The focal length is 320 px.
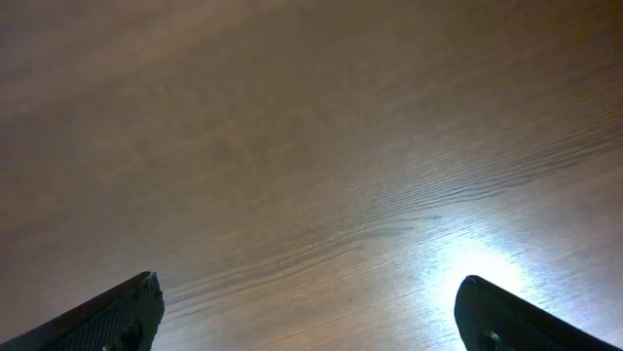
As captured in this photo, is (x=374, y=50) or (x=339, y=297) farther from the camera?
(x=339, y=297)

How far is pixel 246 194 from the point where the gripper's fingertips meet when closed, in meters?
0.262

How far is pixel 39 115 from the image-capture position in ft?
1.096

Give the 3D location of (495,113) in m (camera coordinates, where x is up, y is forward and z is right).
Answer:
(0.066, 0.342, 0.204)

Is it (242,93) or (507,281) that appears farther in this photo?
(507,281)

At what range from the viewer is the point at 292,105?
1.105 ft

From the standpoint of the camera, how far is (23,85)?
330mm

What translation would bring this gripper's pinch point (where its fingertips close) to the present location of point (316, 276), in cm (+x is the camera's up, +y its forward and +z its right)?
(-8.2, 26.6, 1.0)

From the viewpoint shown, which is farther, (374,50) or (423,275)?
(423,275)

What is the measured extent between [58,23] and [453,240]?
482 millimetres

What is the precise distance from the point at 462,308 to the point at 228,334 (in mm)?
343

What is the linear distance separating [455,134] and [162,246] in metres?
0.348

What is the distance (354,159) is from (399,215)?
0.082 metres

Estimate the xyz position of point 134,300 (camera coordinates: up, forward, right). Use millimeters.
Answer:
(-32, 80, -45)

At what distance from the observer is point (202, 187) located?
0.346 meters

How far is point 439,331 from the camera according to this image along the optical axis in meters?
0.374

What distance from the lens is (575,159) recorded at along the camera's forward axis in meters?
0.350

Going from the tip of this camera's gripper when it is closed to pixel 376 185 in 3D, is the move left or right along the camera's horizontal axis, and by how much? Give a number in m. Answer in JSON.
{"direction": "right", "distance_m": 0.075}

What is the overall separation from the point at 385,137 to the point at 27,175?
39.3cm

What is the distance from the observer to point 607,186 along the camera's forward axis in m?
0.355

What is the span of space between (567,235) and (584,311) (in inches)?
3.90

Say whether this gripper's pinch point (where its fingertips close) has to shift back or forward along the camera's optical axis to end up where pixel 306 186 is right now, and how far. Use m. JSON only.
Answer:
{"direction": "forward", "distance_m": 0.253}

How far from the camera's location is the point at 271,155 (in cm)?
34.3

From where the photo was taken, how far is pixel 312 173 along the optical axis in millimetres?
346

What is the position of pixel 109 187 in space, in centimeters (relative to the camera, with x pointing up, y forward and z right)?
(-1.5, 34.5, -21.9)
